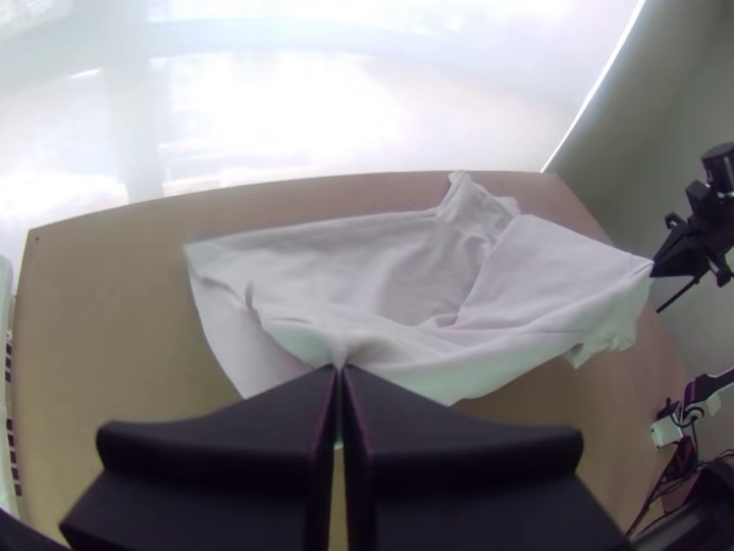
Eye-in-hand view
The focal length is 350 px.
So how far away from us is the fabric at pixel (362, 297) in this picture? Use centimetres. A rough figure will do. It's roughly 41 cm from the lens.
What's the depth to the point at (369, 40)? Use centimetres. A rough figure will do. Depth: 60 cm.
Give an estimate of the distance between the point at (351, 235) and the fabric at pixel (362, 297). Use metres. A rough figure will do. Straight line: 0.10 m.
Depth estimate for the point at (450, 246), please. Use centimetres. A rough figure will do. 52 cm or so.
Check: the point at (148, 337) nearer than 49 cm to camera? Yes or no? yes
